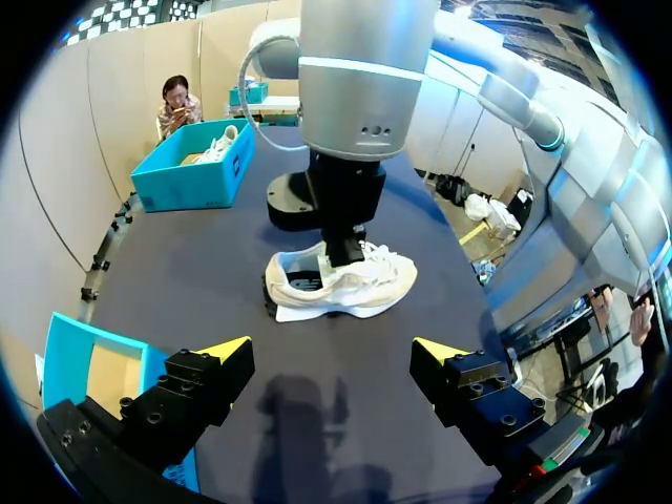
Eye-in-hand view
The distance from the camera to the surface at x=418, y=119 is 1.8 metres.
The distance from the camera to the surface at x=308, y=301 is 0.3 metres.
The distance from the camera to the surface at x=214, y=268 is 0.4 metres.
